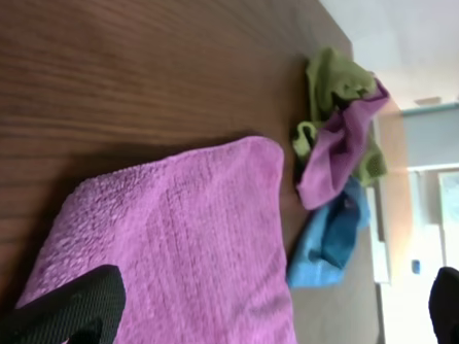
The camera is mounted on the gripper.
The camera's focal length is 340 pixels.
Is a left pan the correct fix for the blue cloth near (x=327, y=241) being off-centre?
No.

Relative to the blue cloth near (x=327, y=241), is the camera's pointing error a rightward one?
No.

